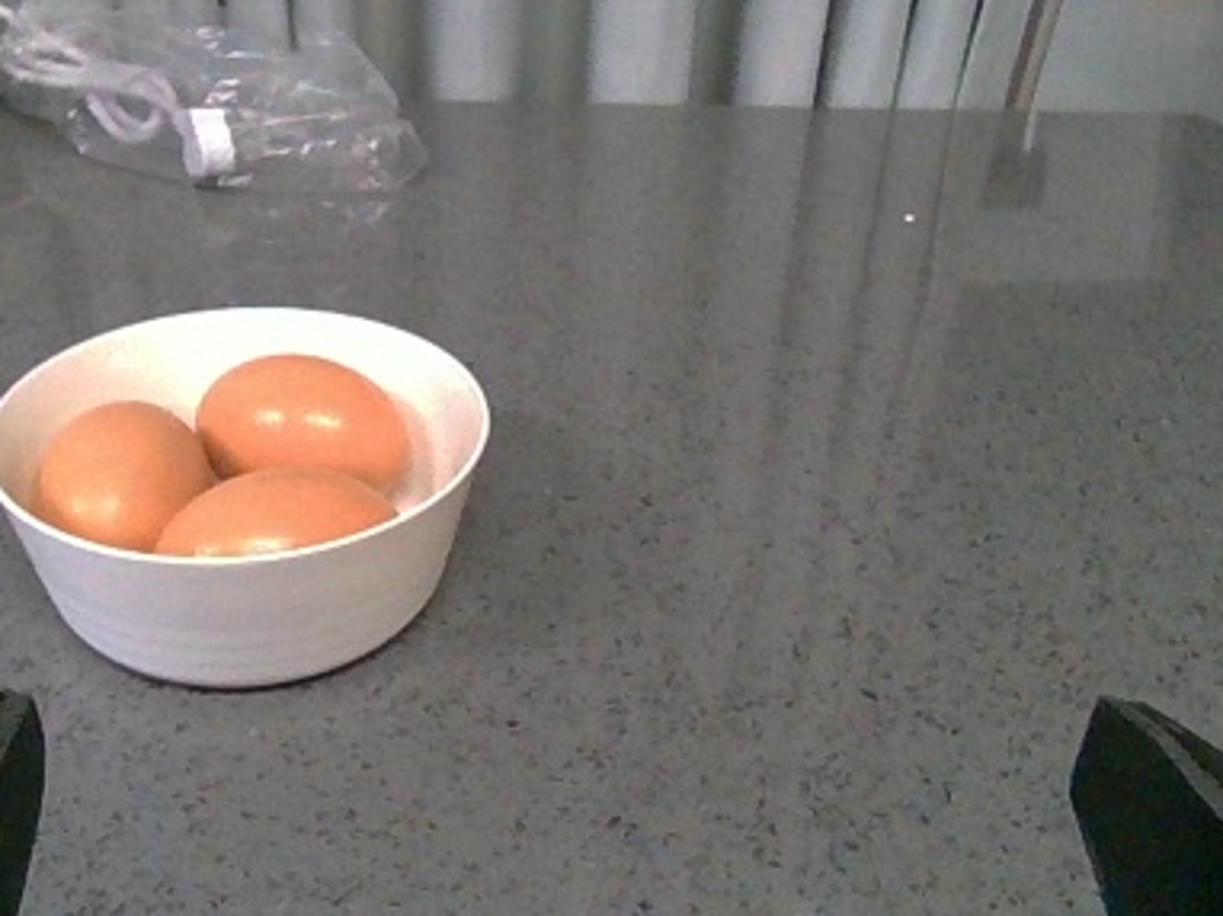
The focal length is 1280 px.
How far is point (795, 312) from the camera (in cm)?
47.5
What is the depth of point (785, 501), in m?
0.36
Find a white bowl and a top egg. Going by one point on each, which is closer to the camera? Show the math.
White bowl: pixel (286, 616), depth ≈ 27.0 cm
Top egg: pixel (292, 408), depth ≈ 32.8 cm
Depths: 27.0 < 32.8
Closer to the camera: white bowl
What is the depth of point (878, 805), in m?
0.26
